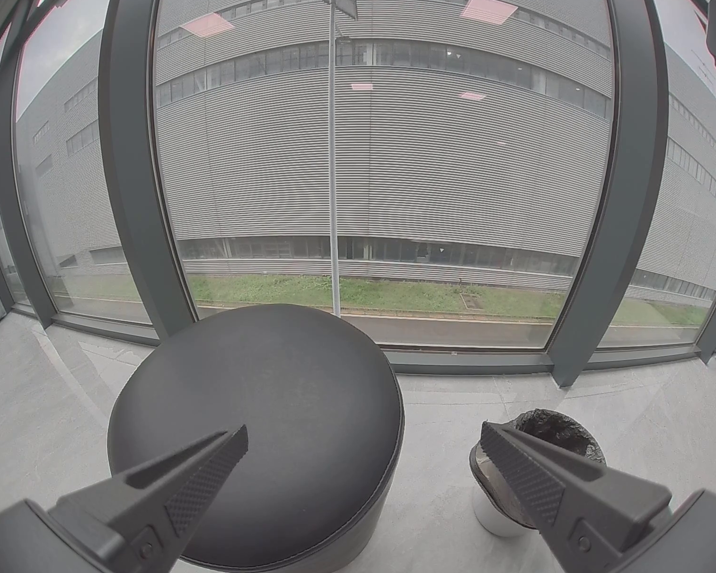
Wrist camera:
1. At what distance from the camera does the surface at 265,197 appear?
Depth: 0.653 m.
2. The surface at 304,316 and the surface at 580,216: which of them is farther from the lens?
The surface at 580,216.
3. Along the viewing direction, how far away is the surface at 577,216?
About 0.591 m from the camera.
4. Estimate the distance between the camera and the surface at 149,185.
I'd estimate 0.583 m.
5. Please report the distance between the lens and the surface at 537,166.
Approximately 0.552 m.
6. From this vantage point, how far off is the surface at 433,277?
It's about 0.730 m away.
